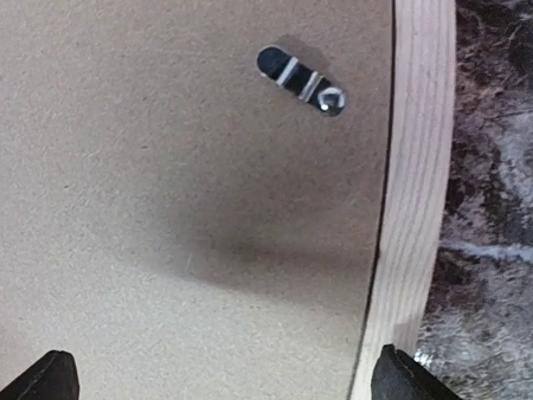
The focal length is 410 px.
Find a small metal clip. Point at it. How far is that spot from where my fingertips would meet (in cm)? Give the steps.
Where the fingertips would meet: at (225, 376), depth: about 9.4 cm
Small metal clip: at (283, 69), depth: about 10.6 cm
Ahead = object depth - fingertip depth = 10.6 - 9.4 = 1.2 cm
Right of the fingertips: about 1.6 cm
Down from the fingertips: about -7.9 cm
Total distance = sqrt(ahead^2 + right^2 + down^2) = sqrt(1.2^2 + 1.6^2 + (-7.9)^2) = 8.1 cm
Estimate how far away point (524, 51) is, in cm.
8.7
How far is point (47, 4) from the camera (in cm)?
13.6
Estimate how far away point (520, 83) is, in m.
0.09
